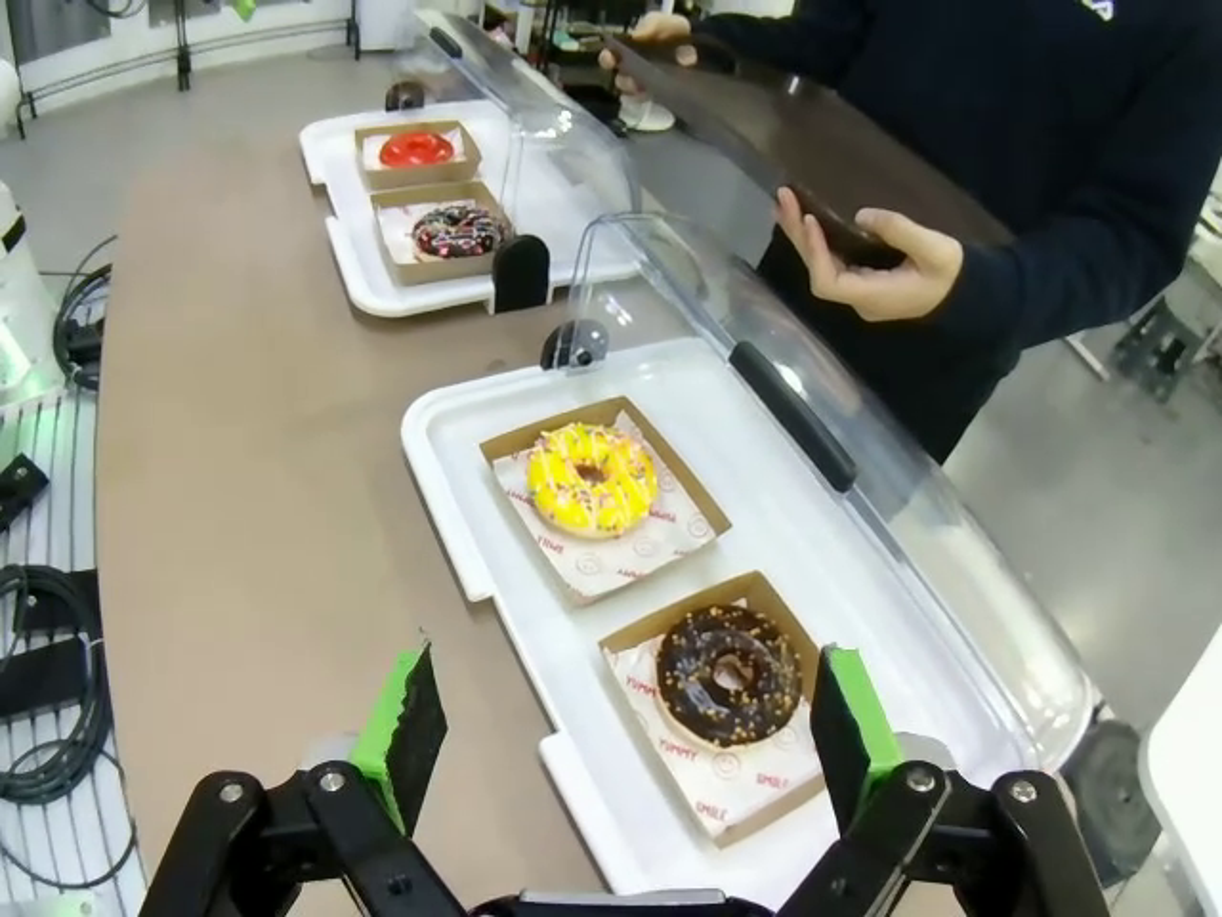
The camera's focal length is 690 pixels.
Operator: Should a rope on the brown paper box located at [379, 180] be pulled rightwards to centre it in the frame? Format: JSON
Robot: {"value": "yes"}
Operator: Were the brown paper box located at [379, 180] exchanged with an item placed at the very middle of the picture, in which direction, right or left, would the brown paper box located at [379, 180] be carried? Format: JSON
Robot: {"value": "right"}
